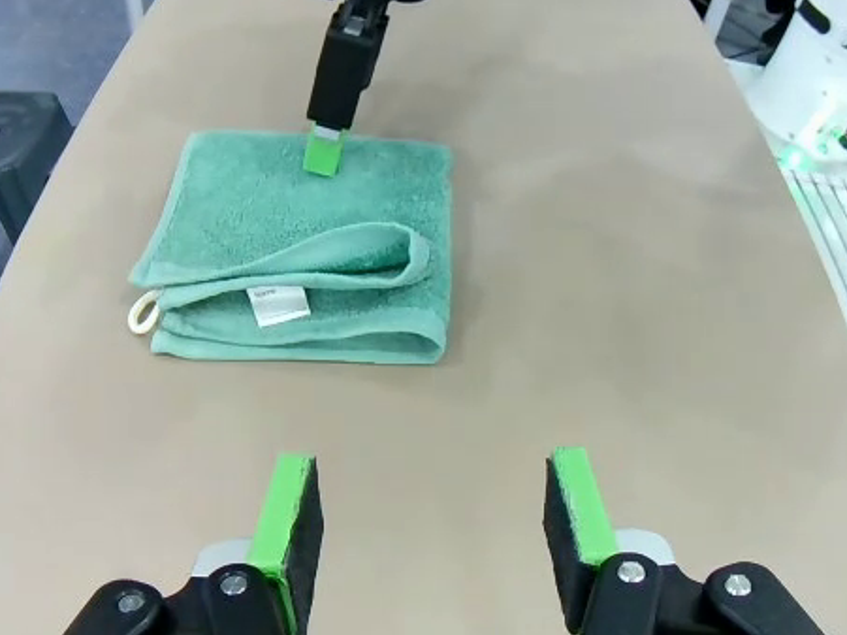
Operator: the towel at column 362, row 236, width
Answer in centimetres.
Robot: Measured across, the towel at column 362, row 236 comes to 19.2 centimeters.
